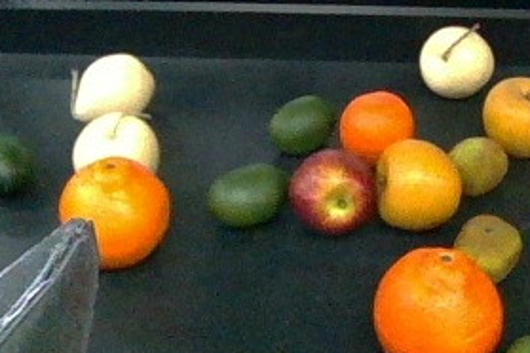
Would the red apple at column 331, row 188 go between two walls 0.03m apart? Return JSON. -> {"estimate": false}
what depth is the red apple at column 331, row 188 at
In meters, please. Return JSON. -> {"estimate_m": 0.681}
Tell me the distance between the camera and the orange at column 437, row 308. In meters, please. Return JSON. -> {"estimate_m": 0.546}
